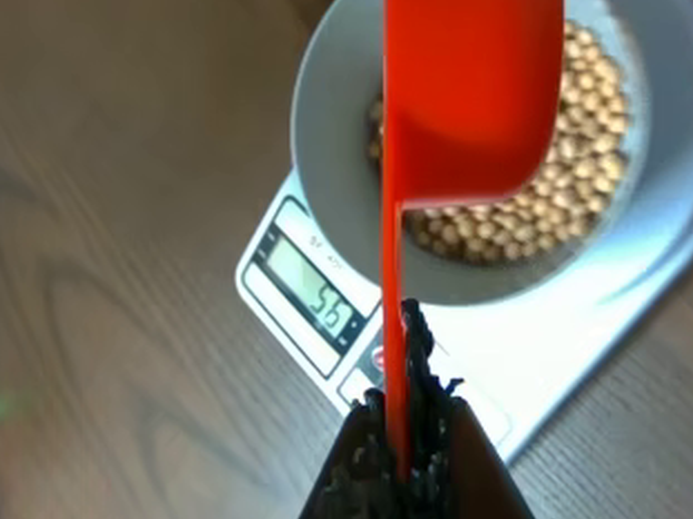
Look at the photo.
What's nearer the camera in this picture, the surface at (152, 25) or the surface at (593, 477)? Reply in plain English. That would be the surface at (593, 477).
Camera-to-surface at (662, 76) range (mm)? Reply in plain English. Estimated at 225mm.
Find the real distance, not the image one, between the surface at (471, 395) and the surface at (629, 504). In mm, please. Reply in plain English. ~72mm
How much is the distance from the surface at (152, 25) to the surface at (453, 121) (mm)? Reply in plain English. Around 334mm, point to point.
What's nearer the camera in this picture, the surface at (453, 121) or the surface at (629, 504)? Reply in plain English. The surface at (453, 121) is closer.
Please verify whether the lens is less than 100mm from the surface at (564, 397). no
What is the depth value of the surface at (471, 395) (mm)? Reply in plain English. About 287mm from the camera.
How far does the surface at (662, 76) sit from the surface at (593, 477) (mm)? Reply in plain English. Close to 156mm.
